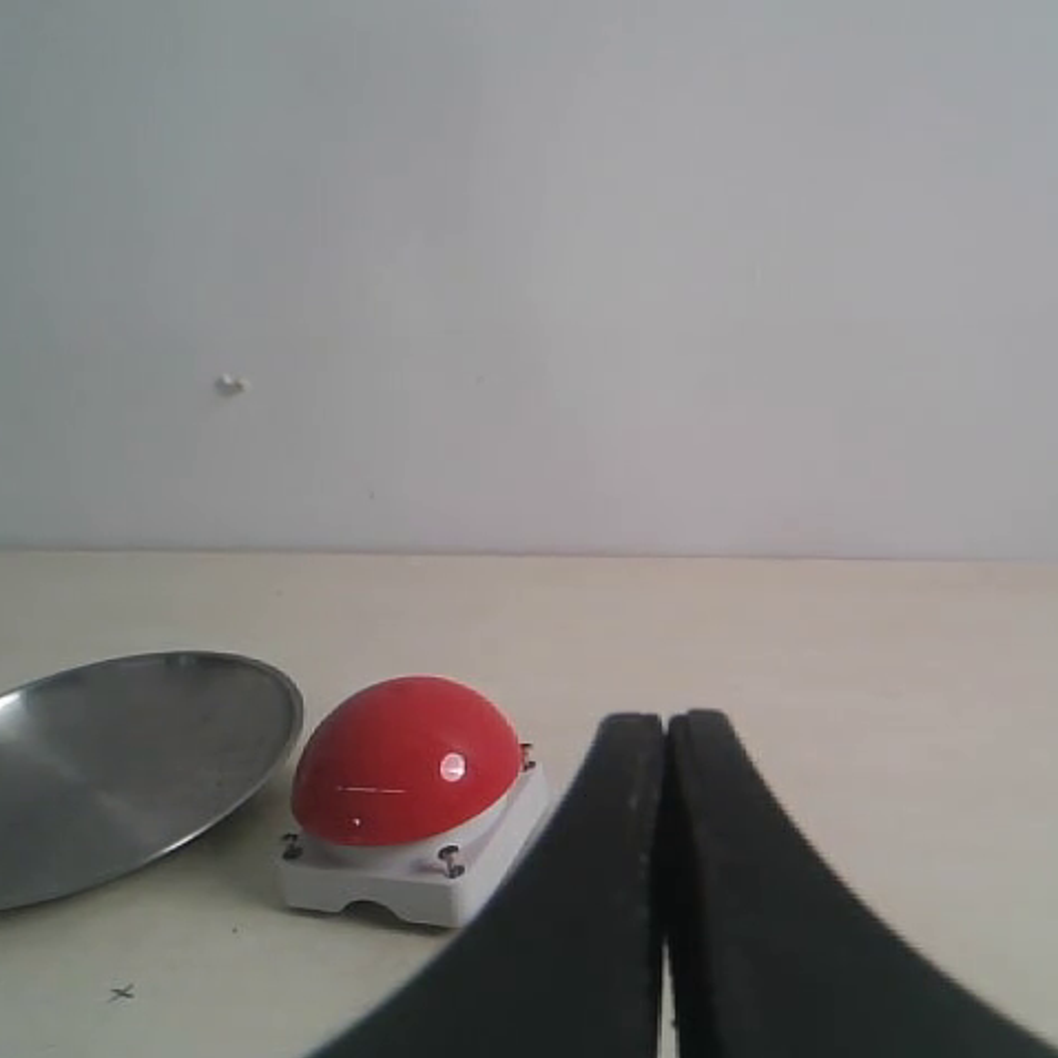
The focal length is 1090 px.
Give your best guess for how wide the red button is. Use cm. Tell me briefly. -> Just about 8.7 cm.
Estimate the camera's range to the red button. Use cm. Tell me briefly. -> 42.3 cm, roughly.
